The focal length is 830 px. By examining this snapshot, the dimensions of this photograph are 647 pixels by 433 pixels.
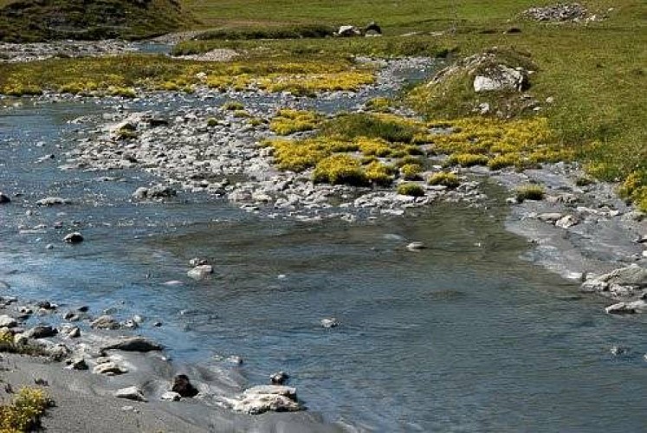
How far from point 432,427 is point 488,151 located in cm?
2396

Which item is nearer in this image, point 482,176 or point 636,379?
point 636,379

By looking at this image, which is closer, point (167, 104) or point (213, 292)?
point (213, 292)

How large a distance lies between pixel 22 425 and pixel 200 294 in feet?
26.5

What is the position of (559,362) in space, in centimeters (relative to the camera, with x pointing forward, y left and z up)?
(1504, -428, -264)

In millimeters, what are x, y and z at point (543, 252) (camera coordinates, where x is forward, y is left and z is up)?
(21625, -5721, -935)

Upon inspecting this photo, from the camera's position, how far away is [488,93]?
152 feet

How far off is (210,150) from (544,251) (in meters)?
20.1

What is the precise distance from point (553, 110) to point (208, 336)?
95.5ft

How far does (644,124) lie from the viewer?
3412 cm

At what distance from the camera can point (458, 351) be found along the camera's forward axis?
51.4ft

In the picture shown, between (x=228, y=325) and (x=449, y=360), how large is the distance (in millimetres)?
4710

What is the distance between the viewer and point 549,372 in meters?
14.6

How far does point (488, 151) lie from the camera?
35406 millimetres

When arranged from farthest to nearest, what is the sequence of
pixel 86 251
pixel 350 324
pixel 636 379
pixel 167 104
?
pixel 167 104, pixel 86 251, pixel 350 324, pixel 636 379

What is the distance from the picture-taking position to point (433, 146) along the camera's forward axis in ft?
121

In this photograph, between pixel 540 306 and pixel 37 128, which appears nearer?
pixel 540 306

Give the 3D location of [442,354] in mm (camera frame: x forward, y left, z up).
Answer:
(15516, -2214, -2578)

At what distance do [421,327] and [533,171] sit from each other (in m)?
16.4

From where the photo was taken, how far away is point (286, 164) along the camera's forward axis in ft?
109

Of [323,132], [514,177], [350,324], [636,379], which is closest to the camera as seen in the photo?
[636,379]

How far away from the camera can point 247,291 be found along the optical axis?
19.4 meters

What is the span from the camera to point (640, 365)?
14734 mm
